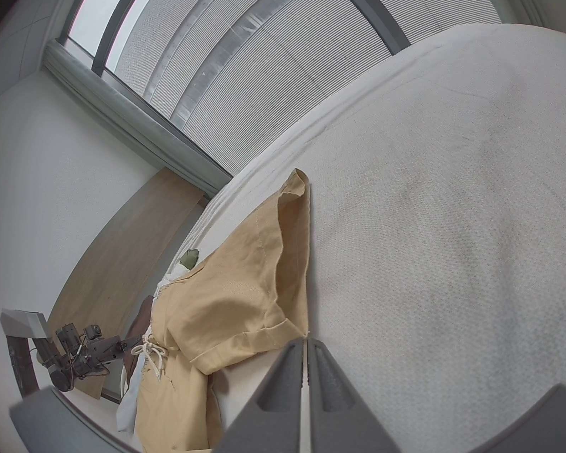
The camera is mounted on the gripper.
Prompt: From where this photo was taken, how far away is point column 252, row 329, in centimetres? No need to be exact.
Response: 11 centimetres.

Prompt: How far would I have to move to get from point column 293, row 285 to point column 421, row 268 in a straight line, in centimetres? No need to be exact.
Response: 8 centimetres.

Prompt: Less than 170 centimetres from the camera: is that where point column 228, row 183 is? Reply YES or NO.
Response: YES.

